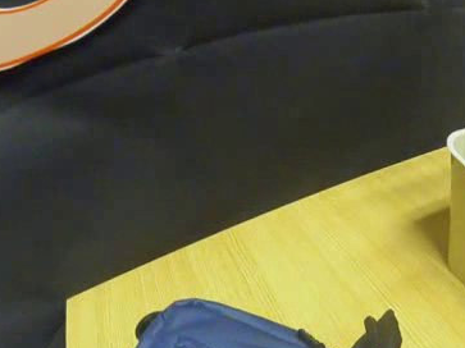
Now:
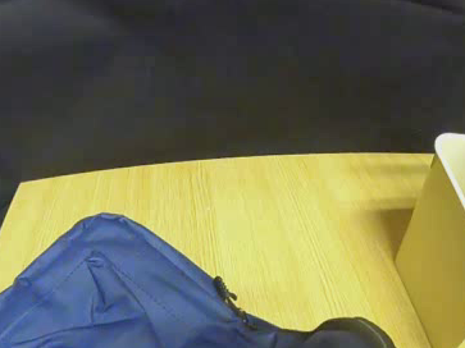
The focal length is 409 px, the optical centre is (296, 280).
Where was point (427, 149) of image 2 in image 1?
[438, 148]
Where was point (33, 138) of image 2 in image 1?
[62, 254]
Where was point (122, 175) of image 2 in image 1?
[162, 265]
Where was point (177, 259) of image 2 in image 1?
[258, 322]
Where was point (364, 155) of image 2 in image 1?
[381, 173]
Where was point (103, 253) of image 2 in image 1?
[189, 337]
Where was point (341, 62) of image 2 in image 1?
[324, 93]
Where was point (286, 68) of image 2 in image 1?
[277, 115]
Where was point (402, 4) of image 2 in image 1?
[356, 21]
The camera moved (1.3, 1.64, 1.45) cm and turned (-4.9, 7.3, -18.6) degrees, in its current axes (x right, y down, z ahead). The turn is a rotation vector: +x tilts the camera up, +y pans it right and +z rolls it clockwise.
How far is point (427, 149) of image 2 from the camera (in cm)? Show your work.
Same point in image 1: (438, 148)
Lens distortion: too large to triangulate
Depth ≈ 66.6 cm
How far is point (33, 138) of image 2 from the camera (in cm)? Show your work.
Same point in image 1: (62, 254)
Lens distortion: too large to triangulate
Depth ≈ 45.6 cm
